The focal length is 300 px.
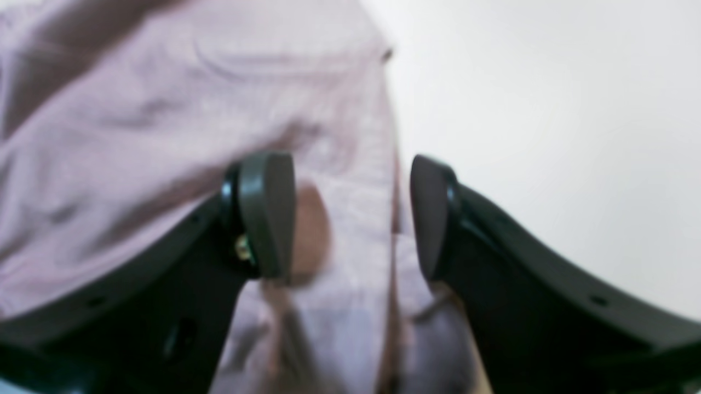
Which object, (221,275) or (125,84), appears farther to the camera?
(125,84)

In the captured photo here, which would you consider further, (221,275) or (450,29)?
(450,29)

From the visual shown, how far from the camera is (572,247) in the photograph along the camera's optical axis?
14.2 cm

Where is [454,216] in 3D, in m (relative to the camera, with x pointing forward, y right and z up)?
(0.082, 0.028, -0.005)

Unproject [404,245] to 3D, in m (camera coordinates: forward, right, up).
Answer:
(0.124, 0.022, -0.020)

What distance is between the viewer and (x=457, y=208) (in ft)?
0.269

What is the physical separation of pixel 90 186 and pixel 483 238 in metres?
0.147

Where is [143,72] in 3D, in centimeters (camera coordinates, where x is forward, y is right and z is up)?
(12.4, -8.7, 5.2)

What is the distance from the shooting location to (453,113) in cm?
13.5

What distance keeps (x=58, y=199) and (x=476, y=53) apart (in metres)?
0.187

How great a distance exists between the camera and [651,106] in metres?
0.136

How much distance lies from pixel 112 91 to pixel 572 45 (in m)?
0.201

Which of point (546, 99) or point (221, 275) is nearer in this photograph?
point (221, 275)

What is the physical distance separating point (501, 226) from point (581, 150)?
0.099 metres

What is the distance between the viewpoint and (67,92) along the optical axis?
124 mm

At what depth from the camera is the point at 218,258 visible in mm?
82

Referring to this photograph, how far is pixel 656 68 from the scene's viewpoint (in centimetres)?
13.5

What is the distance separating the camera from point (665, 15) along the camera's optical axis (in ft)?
0.438

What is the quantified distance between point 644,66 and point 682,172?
0.053 m

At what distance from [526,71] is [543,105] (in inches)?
0.67

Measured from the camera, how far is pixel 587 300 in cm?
5.1
